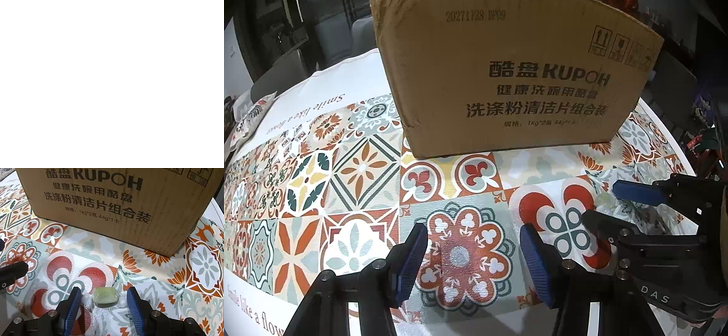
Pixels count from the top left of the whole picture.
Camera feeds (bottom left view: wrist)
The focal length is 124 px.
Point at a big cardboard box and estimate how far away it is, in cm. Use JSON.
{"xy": [114, 184], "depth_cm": 9.6}
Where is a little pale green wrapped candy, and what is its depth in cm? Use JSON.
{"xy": [105, 296], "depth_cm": 12.2}
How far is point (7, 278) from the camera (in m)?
0.09
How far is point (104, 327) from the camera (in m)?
0.11
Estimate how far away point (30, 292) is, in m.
0.13
